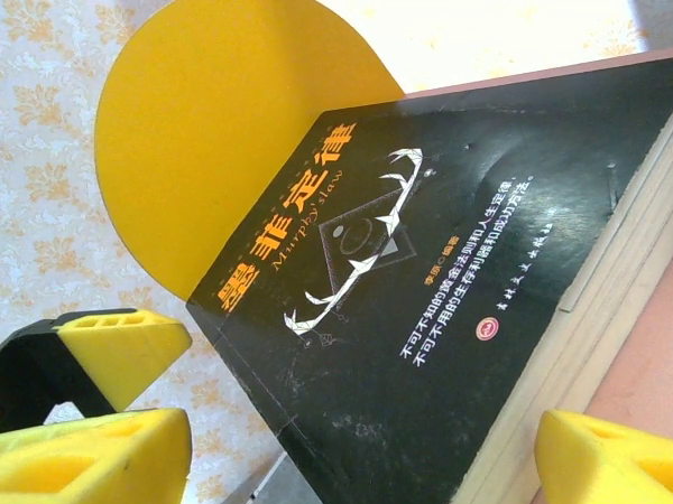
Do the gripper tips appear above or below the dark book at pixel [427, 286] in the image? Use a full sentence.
The gripper tips appear below the dark book at pixel [427, 286] in the image.
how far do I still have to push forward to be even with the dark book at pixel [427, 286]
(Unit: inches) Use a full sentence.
The forward offset of the dark book at pixel [427, 286] from the gripper's fingertips along the gripper's pointing direction is 1.6 in.
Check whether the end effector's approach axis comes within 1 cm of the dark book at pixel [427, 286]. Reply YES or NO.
NO
